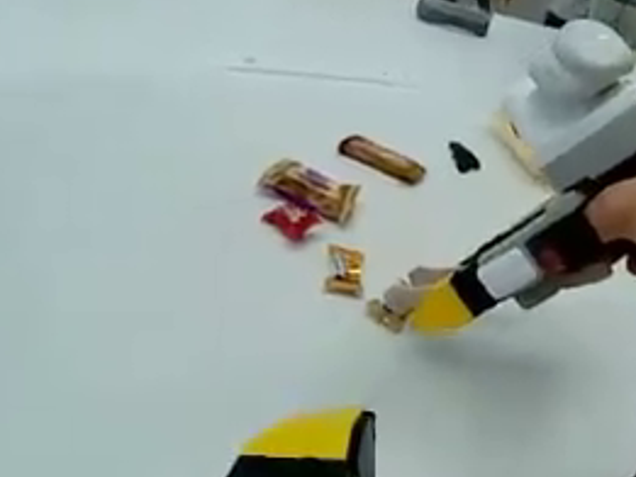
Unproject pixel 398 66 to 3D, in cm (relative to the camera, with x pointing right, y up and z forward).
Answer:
(11.4, 25.8, 74.6)

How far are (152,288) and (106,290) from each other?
0.107 ft

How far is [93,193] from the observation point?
39.0 centimetres

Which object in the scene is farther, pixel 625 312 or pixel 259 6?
pixel 259 6

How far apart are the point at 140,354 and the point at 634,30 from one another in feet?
5.607

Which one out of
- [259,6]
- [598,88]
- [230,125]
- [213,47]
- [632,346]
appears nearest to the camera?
[598,88]

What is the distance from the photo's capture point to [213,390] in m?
0.283

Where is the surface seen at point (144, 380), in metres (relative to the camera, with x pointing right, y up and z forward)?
(-0.104, -0.080, 0.278)

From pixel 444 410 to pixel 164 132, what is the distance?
0.348 m

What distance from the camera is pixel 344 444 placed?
0.329ft

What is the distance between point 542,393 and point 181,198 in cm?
30.1

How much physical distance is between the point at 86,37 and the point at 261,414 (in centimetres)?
55.5

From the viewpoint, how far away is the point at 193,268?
1.159 ft

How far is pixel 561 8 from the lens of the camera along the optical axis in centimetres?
155.5

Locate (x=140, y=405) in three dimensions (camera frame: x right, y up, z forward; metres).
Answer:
(-0.104, -0.091, 0.266)

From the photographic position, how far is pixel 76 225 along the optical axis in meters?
0.360

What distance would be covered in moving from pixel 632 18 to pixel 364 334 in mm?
1593

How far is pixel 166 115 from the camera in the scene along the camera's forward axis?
19.74 inches

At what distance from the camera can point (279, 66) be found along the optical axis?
0.645 meters

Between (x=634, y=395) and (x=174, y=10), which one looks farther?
(x=174, y=10)

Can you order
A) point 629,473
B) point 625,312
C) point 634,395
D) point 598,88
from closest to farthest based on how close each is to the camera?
1. point 598,88
2. point 629,473
3. point 634,395
4. point 625,312

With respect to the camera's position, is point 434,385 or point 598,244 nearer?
point 598,244

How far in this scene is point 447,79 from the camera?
0.744m
